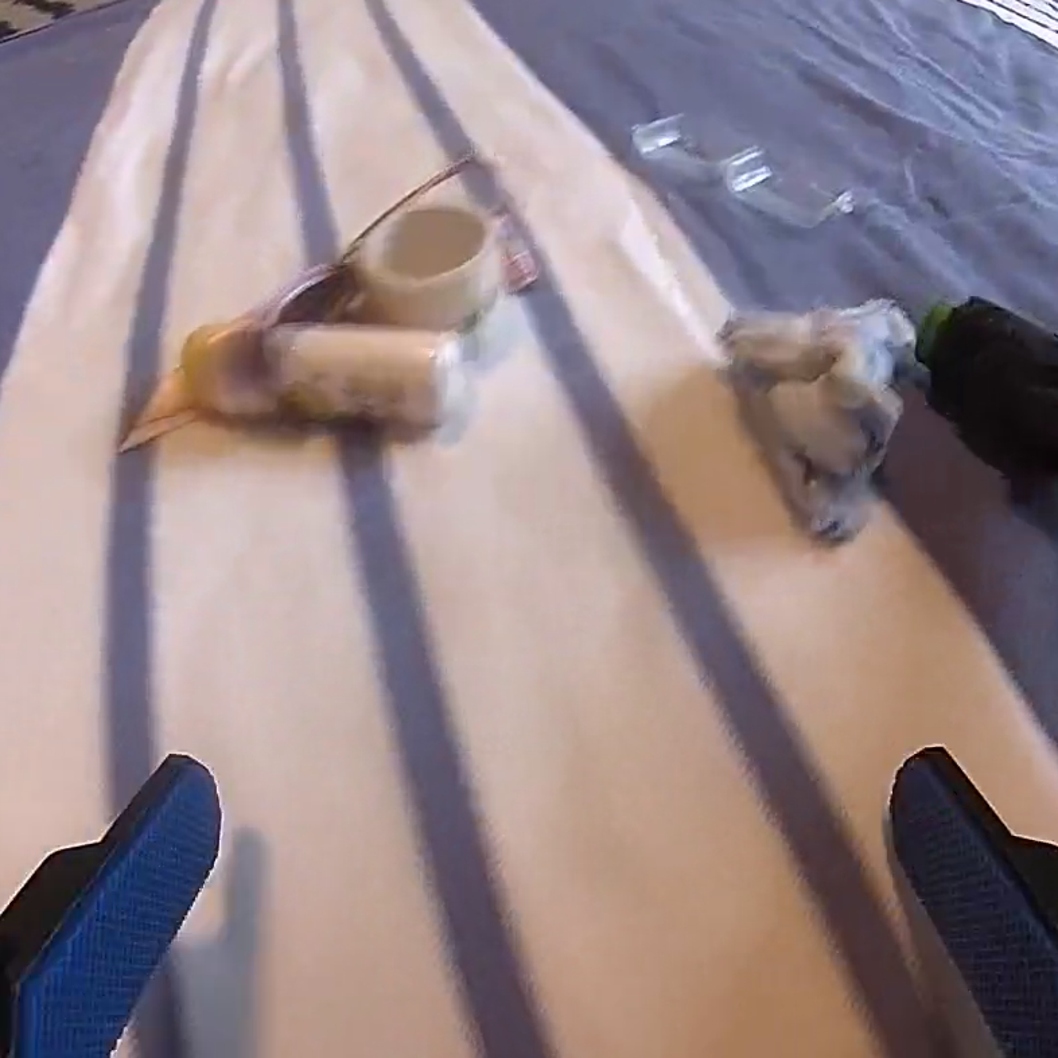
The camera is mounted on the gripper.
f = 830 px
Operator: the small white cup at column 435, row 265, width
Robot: Approximately 3.4 cm.
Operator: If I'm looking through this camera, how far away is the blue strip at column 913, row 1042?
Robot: Approximately 9.5 cm.
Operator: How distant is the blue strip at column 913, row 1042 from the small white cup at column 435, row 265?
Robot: Approximately 17.7 cm.
